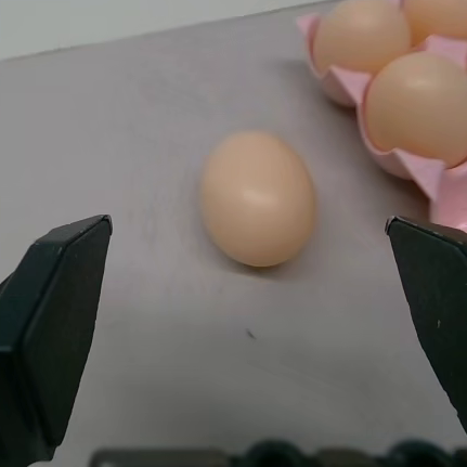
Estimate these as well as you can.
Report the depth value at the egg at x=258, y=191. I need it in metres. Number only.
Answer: 0.133
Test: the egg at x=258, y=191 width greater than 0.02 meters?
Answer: Yep.
